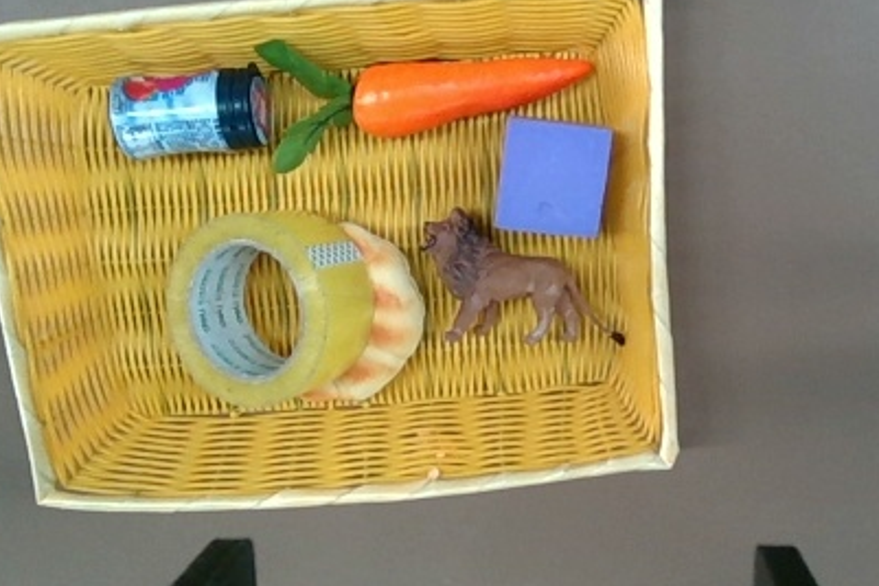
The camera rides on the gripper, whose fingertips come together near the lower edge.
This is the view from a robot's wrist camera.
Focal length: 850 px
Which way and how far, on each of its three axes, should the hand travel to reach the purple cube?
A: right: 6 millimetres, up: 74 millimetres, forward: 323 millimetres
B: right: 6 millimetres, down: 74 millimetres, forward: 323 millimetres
A

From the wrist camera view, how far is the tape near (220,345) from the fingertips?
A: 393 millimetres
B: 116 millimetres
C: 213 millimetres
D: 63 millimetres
A

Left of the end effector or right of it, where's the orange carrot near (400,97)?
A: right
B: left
B

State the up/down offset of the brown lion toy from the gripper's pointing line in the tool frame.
Up: 7 millimetres.

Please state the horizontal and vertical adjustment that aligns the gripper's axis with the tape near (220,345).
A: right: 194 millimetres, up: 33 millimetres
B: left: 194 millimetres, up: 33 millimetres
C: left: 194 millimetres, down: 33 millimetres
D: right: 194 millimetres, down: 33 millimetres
C

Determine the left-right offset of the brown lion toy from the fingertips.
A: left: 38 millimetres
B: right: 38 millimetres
A

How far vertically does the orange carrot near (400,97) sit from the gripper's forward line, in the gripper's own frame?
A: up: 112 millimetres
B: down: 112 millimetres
A

